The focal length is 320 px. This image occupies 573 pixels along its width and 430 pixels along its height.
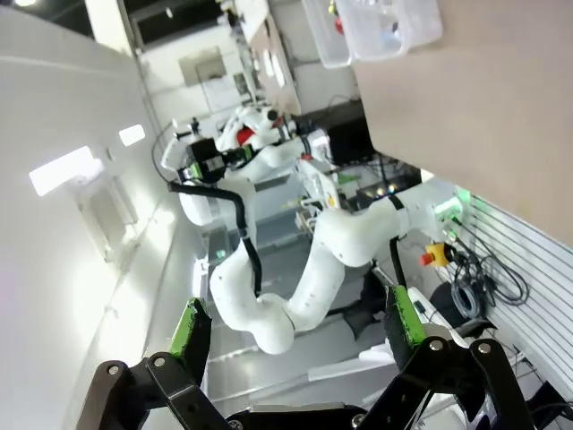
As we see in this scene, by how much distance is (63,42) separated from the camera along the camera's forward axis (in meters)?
2.575

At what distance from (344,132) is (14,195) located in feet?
7.223

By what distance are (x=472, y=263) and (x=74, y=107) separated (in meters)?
3.506

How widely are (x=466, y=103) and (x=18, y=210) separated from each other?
2.396 meters

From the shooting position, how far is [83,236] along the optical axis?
2.320 m

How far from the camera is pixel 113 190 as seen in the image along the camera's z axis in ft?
10.083

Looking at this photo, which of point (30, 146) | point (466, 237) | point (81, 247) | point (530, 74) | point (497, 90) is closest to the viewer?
point (530, 74)

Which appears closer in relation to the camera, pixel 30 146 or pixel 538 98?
pixel 538 98

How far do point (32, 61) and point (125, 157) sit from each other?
1.776 metres

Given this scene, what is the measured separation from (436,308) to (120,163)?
11.787ft

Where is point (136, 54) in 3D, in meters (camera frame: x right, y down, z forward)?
(-2.507, -2.786, 4.512)

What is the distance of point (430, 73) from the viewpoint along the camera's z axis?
1.764ft

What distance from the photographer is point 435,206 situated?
81.6 cm

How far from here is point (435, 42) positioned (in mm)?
478

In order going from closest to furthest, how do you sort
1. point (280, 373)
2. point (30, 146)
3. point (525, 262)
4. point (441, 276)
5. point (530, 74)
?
point (530, 74), point (525, 262), point (441, 276), point (30, 146), point (280, 373)

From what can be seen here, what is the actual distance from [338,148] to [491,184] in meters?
1.428

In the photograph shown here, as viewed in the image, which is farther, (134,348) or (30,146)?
(134,348)

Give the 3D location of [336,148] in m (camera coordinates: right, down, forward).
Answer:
(0.291, -0.429, 1.863)

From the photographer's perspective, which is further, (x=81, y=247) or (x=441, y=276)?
(x=81, y=247)

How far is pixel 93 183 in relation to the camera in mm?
2723

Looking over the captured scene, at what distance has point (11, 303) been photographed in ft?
4.397

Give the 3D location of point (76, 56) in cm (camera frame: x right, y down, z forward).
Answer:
(-245.9, -192.2, 287.6)

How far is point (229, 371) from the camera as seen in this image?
3.335 m
